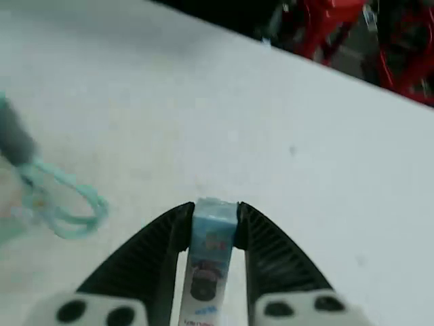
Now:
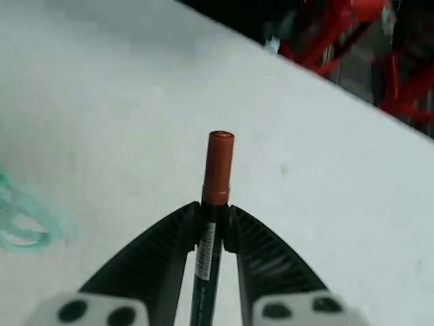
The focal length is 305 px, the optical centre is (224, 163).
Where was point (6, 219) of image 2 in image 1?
[56, 209]
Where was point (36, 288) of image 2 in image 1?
[90, 269]
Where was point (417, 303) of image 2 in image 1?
out of view
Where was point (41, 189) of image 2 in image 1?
[84, 180]
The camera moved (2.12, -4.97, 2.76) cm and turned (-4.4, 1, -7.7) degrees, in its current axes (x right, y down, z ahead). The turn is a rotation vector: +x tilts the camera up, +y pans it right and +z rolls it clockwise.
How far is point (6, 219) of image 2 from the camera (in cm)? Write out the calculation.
Match in image 1: (56, 209)
Lens distortion: small
With the camera's turn undone = (56, 209) rotated by (4.4, -1, 7.7) degrees = (47, 162)
Disparity in y = 162 - 219 = -57 px
Pixels from centre = 162 - 163 = -1 px
Depth = (focal length × move down - pixels from centre × move ahead) / disparity = (305 × (-4.97) - (-1) × 2.76) / (-57) = (-1515.85 - (-2.76)) / (-57) = -1513.09 / (-57) = 26.5 cm
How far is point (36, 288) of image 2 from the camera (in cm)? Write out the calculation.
Match in image 1: (90, 269)
Lens distortion: small
With the camera's turn undone = (90, 269) rotated by (4.4, -1, 7.7) degrees = (75, 225)
Disparity in y = 225 - 288 = -63 px
Pixels from centre = 225 - 163 = 62 px
Depth = (focal length × move down - pixels from centre × move ahead) / disparity = (305 × (-4.97) - 62 × 2.76) / (-63) = (-1515.85 - 171.12) / (-63) = -1686.97 / (-63) = 26.8 cm
